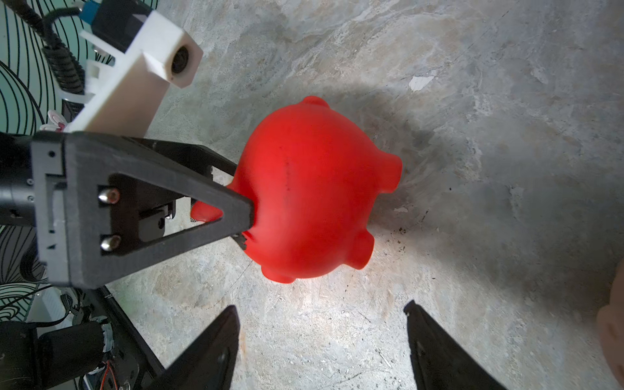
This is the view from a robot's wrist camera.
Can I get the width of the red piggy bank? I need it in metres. 0.086 m
